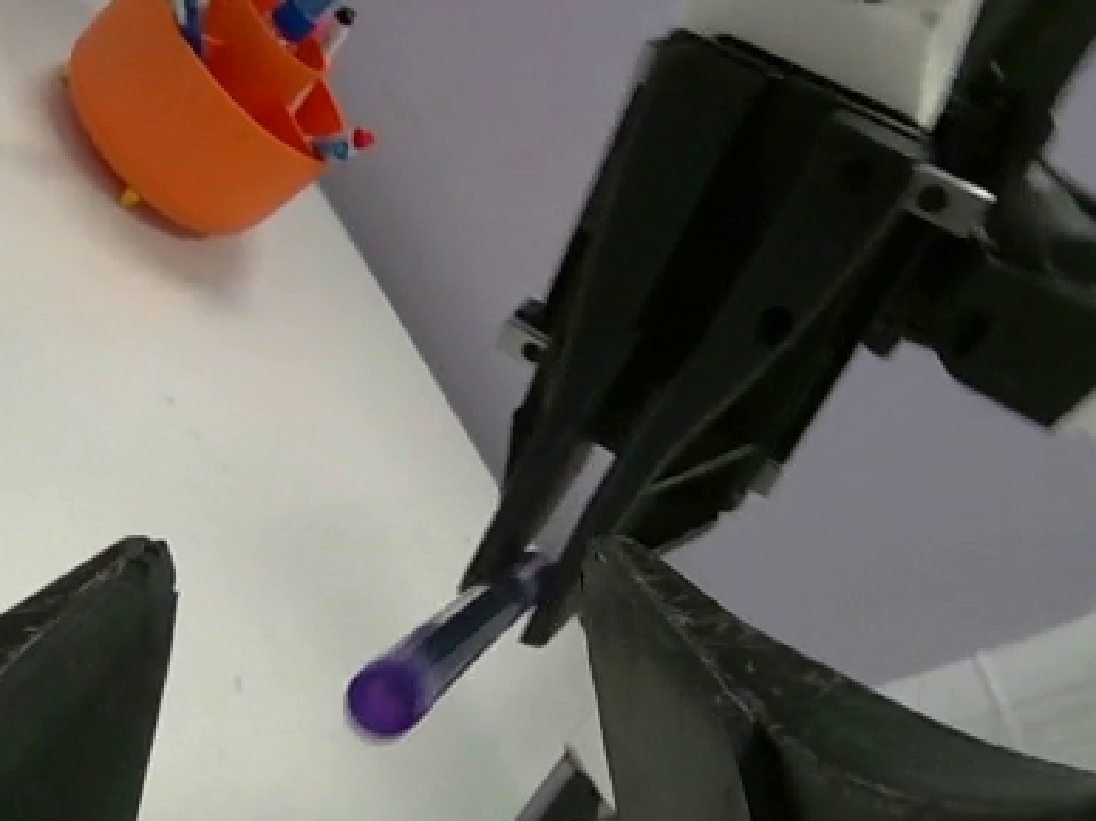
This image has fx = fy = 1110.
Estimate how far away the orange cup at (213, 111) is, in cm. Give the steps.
Real size ≈ 13.8 cm
Edge pixels: (103, 9), (298, 189)
Size in the image = sqrt((298 - 103)^2 + (189 - 9)^2) = 265 px
Distance from the camera = focal length * real size / size in the image = 1110 * 13.8 / 265 = 57.8 cm
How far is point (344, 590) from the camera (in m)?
0.59
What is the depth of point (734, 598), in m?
0.82
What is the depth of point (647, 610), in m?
0.11
